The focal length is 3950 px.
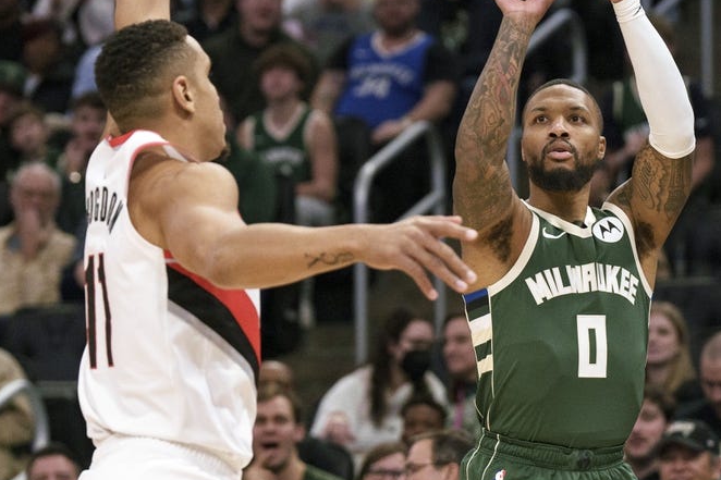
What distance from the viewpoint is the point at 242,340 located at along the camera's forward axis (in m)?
9.02

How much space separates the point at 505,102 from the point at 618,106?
13.4 meters

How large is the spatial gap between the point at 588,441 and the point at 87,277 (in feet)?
4.95

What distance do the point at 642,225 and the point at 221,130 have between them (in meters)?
1.57

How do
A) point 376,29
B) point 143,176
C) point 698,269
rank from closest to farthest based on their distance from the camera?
1. point 143,176
2. point 698,269
3. point 376,29

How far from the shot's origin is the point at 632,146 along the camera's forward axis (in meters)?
22.8

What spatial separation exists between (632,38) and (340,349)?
1360 cm

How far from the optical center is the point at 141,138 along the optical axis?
351 inches

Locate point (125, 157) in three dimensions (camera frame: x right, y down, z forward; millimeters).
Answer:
(-528, -186, 8893)

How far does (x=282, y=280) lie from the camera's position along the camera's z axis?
25.9ft

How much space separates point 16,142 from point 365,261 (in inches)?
717

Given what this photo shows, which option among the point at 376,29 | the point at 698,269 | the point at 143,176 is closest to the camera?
the point at 143,176

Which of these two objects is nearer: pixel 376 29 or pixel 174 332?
pixel 174 332

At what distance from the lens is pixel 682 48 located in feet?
91.0

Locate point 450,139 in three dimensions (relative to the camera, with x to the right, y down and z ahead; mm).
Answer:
(549, -613, 24139)

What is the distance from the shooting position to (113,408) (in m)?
8.93

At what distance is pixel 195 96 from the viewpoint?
9.24 meters

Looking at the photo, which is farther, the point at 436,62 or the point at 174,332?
the point at 436,62

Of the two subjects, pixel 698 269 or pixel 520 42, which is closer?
pixel 520 42

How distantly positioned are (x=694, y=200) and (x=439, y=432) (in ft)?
23.7

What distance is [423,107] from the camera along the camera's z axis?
78.0ft

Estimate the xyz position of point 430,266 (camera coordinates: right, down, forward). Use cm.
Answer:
(13, 5, 742)

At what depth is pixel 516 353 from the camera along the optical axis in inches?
392
